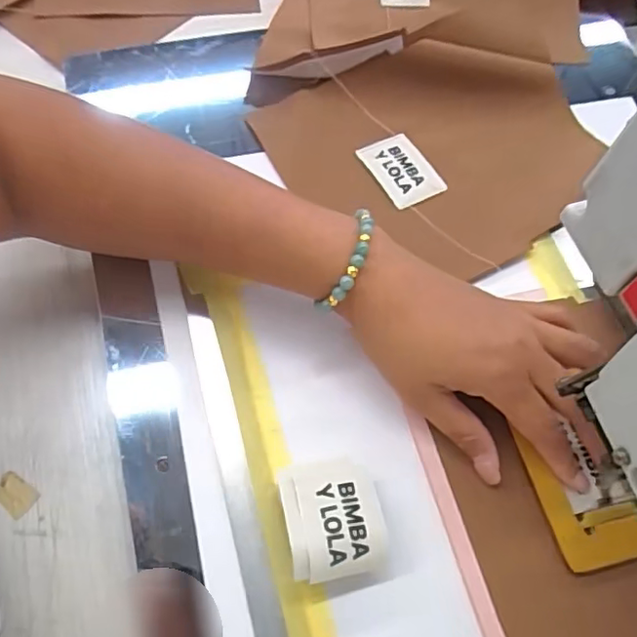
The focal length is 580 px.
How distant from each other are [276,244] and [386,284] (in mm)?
62

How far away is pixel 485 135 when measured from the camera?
1.432 ft

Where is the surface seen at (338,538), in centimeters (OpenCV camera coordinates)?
(1.0, 10.7, 27.7)

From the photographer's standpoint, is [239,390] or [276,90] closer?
[239,390]

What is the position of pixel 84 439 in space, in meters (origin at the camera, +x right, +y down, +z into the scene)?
(-0.139, 0.072, 0.335)

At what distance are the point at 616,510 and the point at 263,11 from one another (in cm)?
46.2

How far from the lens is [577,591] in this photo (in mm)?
304

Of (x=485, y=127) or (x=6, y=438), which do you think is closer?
(x=6, y=438)

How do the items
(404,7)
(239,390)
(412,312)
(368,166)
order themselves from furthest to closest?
(404,7) → (368,166) → (239,390) → (412,312)

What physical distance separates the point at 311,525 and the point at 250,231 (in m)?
0.15

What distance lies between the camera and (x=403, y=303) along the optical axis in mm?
306

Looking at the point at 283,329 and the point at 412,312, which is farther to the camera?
the point at 283,329

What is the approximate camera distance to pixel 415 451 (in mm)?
328

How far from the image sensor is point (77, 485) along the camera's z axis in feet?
1.06

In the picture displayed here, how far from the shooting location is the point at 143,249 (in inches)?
12.84

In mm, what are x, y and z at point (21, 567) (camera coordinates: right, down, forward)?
(-160, 134, 299)

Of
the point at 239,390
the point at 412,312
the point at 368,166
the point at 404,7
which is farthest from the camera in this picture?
the point at 404,7

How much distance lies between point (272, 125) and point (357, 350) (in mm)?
183

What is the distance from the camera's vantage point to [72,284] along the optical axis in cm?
37.4

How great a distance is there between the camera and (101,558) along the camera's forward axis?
308 mm

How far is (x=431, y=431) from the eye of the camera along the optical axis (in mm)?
330

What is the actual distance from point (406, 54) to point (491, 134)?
85 millimetres

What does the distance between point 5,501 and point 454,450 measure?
254 mm
